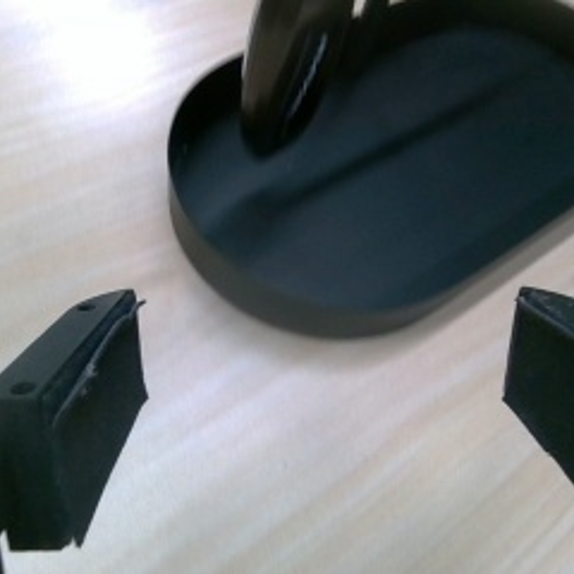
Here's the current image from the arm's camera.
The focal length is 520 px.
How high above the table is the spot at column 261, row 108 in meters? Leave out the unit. 0.062
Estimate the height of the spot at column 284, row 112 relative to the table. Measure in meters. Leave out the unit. 0.061
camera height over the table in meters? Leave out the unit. 0.198
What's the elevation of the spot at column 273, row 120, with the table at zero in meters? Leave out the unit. 0.057
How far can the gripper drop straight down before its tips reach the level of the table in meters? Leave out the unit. 0.098
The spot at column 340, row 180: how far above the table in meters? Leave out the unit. 0.000
